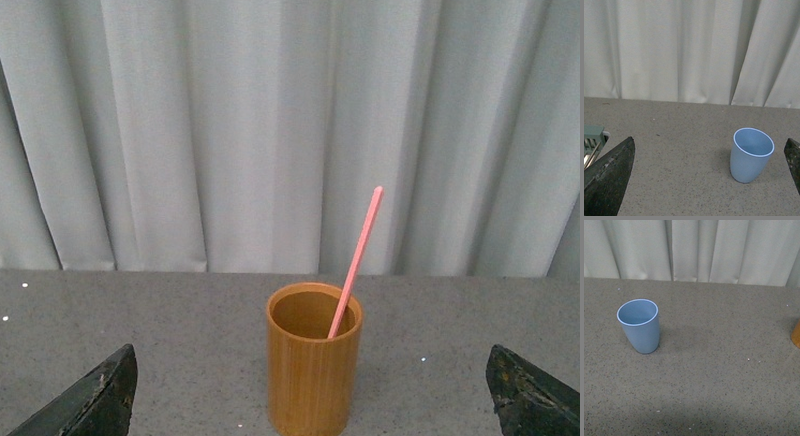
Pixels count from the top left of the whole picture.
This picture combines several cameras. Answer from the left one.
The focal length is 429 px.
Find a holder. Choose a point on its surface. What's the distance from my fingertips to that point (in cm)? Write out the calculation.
Where the fingertips would meet: at (301, 355), depth: about 10.0 cm
Holder: at (313, 367), depth: about 34.7 cm
Ahead = object depth - fingertip depth = 34.7 - 10.0 = 24.7 cm
Right of the fingertips: about 2.9 cm
Down from the fingertips: about 6.5 cm
Total distance = sqrt(ahead^2 + right^2 + down^2) = sqrt(24.7^2 + 2.9^2 + 6.5^2) = 25.7 cm
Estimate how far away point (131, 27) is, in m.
0.467
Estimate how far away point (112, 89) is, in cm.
51.6
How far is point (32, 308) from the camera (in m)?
0.576
